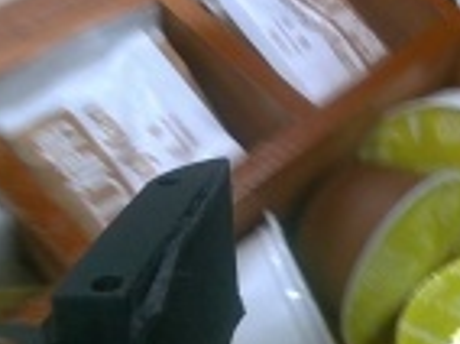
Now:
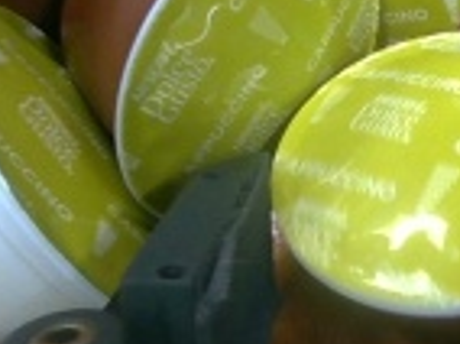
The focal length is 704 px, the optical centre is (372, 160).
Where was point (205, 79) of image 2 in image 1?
[393, 267]
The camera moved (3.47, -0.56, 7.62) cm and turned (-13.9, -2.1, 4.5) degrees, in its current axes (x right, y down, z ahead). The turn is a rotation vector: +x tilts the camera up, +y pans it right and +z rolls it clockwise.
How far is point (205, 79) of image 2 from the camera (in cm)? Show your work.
Match in image 1: (393, 267)
Lens distortion: small
With the camera's turn undone = (393, 267) rotated by (13.9, 2.1, -4.5) degrees = (420, 92)
Disparity in x = 420 - 205 = 215 px
Pixels from centre = 420 - 372 = 48 px
Depth = (focal length * move right - pixels from centre * move ahead) / disparity = (704 * 3.47 - 48 * 7.62) / 215 = (2442.88 - 365.76) / 215 = 2077.12 / 215 = 9.7 cm
